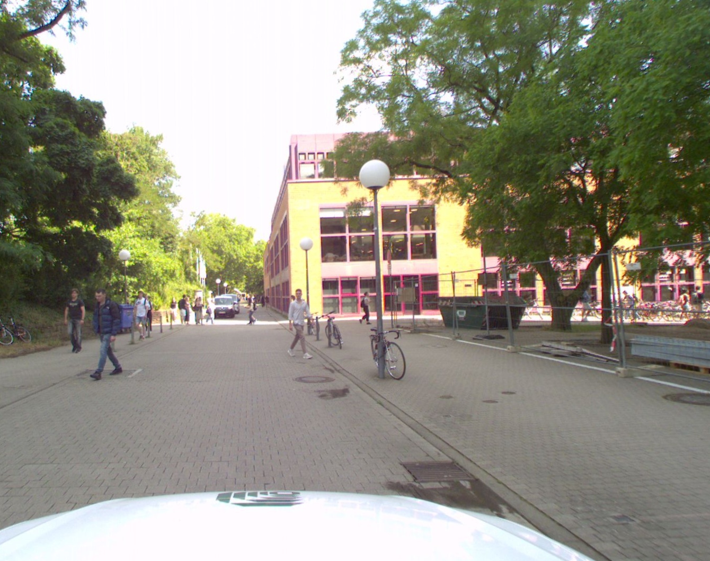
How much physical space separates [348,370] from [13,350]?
397 inches

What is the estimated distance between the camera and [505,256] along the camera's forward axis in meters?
12.6

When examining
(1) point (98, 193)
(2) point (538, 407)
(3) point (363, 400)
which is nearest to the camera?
(2) point (538, 407)

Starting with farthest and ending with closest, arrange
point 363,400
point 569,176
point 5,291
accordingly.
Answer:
1. point 5,291
2. point 569,176
3. point 363,400

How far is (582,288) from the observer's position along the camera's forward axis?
880 inches

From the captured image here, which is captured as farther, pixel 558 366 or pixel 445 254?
pixel 445 254

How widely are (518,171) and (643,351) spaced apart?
4.19 meters

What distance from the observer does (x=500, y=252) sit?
12616 millimetres

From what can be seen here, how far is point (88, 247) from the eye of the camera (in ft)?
62.7

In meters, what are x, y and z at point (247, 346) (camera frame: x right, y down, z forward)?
(-3.75, 2.21, 17.04)

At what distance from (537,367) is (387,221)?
111 ft

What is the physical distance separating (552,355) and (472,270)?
82.7 ft

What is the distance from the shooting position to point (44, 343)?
1576 centimetres

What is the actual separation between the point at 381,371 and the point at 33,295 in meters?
15.9

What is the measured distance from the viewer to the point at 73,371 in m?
10.2

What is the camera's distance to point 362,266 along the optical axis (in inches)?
1385

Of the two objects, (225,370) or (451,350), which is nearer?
(225,370)

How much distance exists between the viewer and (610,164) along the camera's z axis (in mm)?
8985

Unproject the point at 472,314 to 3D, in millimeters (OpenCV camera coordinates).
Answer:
(4042, 1251, 20056)

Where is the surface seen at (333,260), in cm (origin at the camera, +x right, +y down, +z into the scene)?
(-179, -130, 3646)

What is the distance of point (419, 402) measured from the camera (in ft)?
24.7

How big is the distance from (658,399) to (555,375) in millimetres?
1990
